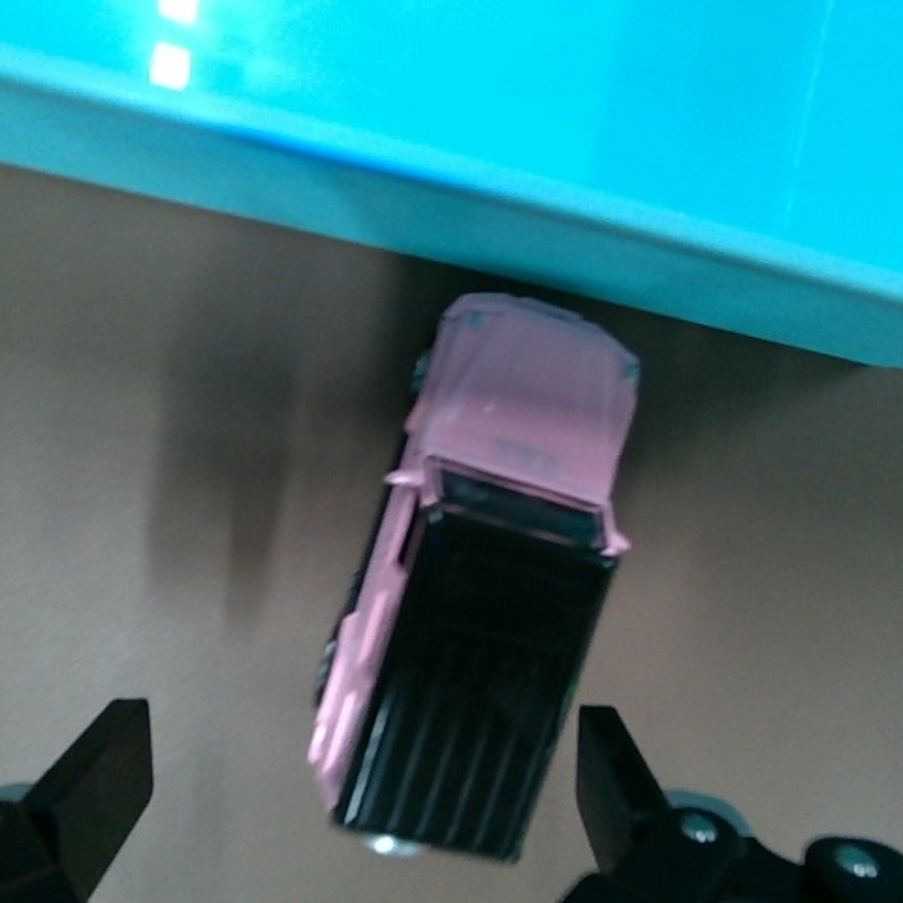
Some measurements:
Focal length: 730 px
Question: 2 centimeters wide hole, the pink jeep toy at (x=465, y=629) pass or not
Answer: no

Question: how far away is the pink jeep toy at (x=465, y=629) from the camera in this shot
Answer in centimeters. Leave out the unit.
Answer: 15.2

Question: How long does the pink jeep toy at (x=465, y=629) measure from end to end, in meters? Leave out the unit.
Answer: 0.127

